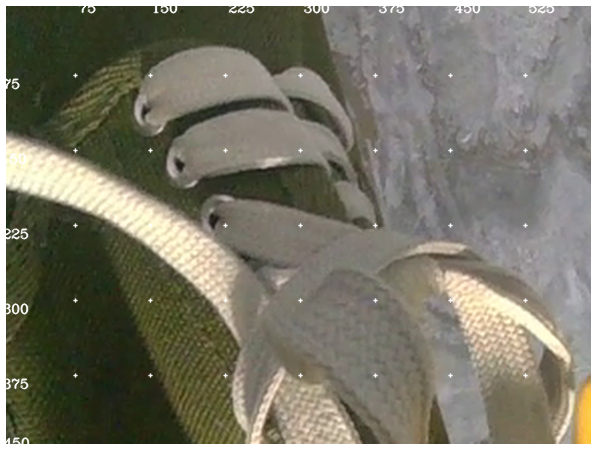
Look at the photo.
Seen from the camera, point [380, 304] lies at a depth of 9.4 centimeters.
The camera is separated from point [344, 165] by 12.7 centimeters.
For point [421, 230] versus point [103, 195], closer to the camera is point [103, 195].
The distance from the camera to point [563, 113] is 37.7 centimeters.
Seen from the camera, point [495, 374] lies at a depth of 12.2 centimeters.
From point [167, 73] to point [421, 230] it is 15.4 centimeters.
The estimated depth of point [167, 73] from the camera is 12.6 centimeters.
